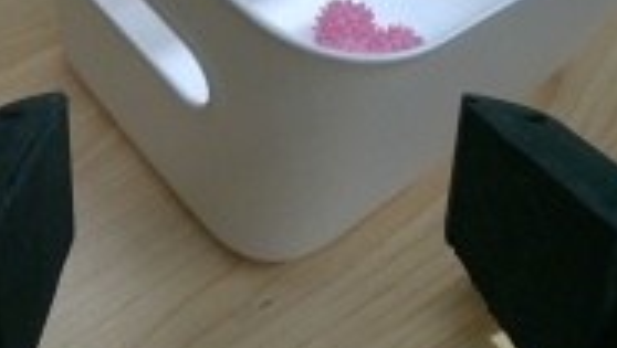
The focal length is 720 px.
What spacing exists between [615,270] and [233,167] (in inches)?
7.01

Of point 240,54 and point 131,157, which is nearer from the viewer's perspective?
point 240,54

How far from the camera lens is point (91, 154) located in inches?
12.55

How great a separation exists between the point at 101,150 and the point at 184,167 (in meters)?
0.063

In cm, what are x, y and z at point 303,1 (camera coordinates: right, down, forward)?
(-0.4, -9.4, 39.0)

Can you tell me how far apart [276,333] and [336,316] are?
26 mm

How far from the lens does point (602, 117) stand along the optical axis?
1.311ft

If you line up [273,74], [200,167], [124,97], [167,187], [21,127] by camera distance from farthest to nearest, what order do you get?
[167,187]
[124,97]
[200,167]
[273,74]
[21,127]

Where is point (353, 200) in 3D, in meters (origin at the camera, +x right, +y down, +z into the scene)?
(0.016, 0.010, 0.284)

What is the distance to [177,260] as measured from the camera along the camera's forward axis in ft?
0.995

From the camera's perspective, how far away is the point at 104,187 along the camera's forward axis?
312 millimetres

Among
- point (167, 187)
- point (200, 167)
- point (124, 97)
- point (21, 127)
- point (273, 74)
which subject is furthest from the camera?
point (167, 187)

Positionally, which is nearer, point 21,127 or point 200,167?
point 21,127

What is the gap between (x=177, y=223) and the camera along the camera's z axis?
0.311 metres

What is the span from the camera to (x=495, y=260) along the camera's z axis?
9.7 centimetres

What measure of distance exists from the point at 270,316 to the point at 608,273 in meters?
0.233

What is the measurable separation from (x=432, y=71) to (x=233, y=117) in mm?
61

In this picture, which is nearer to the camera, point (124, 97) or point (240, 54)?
point (240, 54)

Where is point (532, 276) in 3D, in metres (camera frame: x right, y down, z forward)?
(0.025, 0.012, 0.090)

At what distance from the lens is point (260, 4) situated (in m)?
0.381

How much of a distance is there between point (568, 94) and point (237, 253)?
0.673 ft

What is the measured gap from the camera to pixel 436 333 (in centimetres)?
31.6

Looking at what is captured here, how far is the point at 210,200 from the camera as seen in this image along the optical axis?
28.0 centimetres
